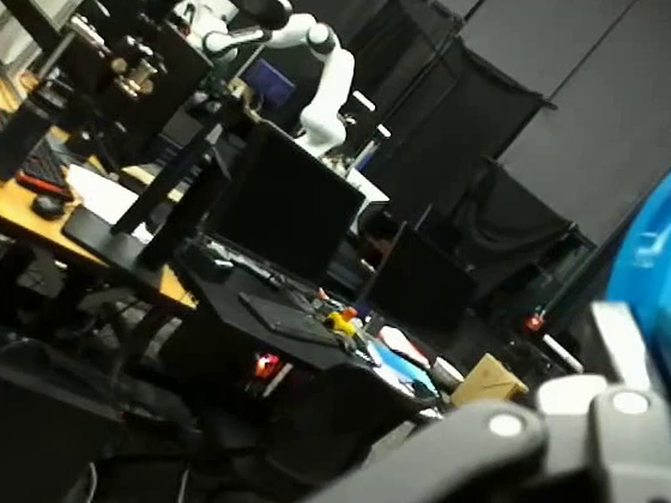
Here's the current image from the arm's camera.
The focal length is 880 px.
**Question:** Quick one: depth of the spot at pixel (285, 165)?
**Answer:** 110.1 inches

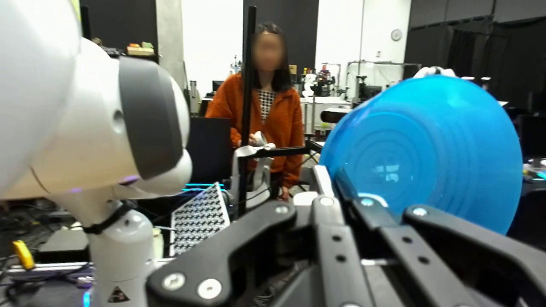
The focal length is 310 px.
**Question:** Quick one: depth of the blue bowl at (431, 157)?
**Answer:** 7.6 inches

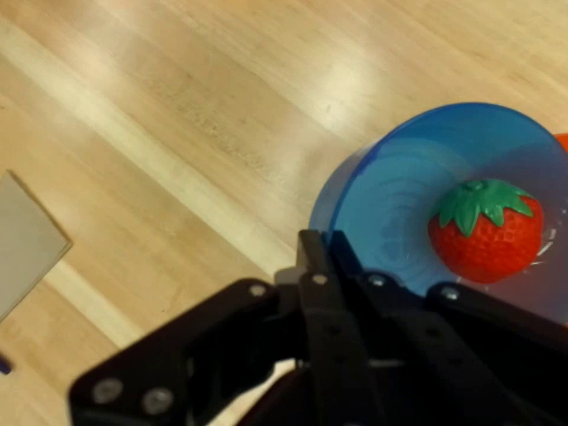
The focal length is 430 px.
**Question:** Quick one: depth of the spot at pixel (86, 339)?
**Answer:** 14.2 inches

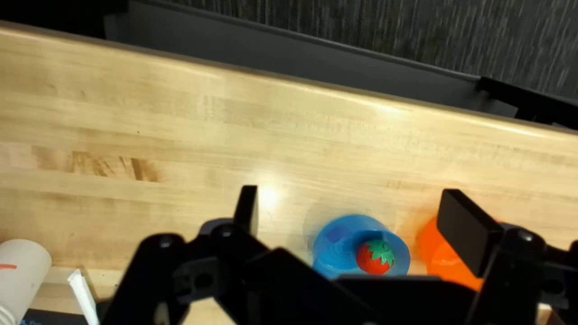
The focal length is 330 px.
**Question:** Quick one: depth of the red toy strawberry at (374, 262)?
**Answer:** 15.4 inches

